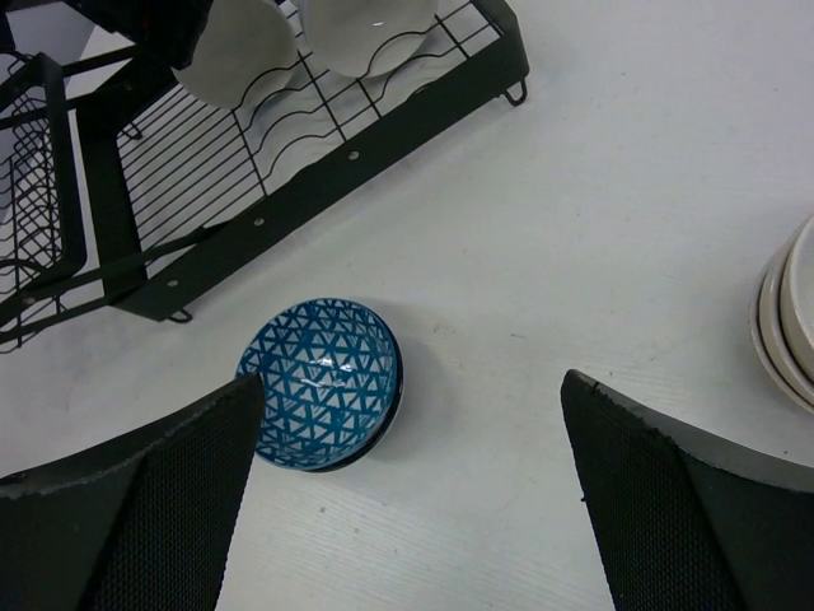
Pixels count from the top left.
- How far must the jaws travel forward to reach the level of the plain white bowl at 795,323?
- 0.047 m
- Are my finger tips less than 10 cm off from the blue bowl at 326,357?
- No
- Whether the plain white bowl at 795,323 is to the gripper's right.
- Yes
